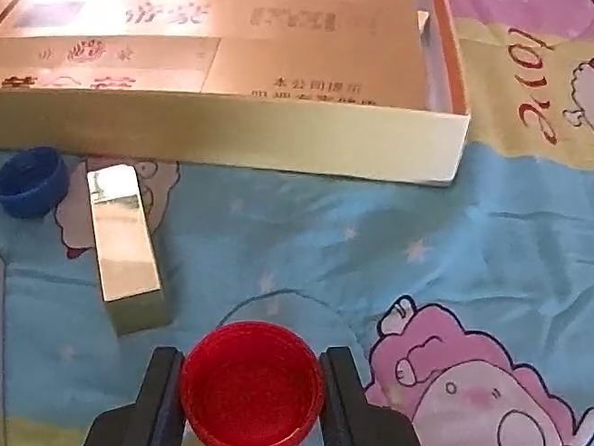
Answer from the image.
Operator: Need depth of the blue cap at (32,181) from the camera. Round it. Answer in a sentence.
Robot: From the viewpoint of this photo, the blue cap at (32,181) is 8 inches away.
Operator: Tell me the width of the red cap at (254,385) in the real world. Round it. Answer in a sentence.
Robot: The span of the red cap at (254,385) from edge to edge is 1 inch.
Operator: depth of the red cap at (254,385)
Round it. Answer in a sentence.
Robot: The scene depth at the red cap at (254,385) is 4 inches.
